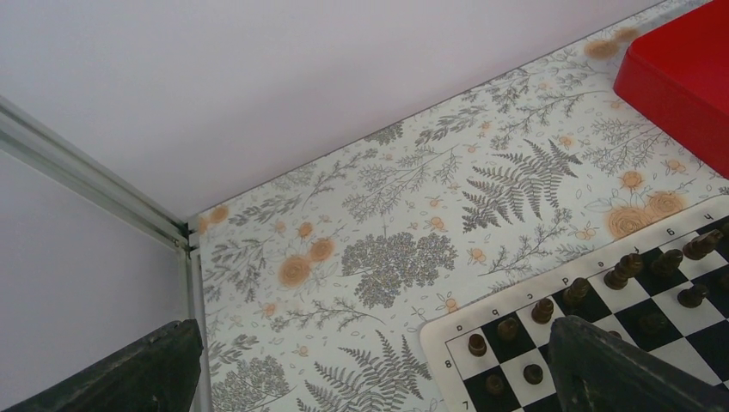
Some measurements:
left or right to line up w/ the floral cloth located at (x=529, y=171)?
Answer:
Right.
to point at the board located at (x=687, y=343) how must the gripper move in left right and up down
(Unit: m)
Answer:
0.265 metres right, then 0.164 metres down.
How much approach distance remains between the fingertips and the floral cloth? (Unit: m)
Answer:
0.337 metres.
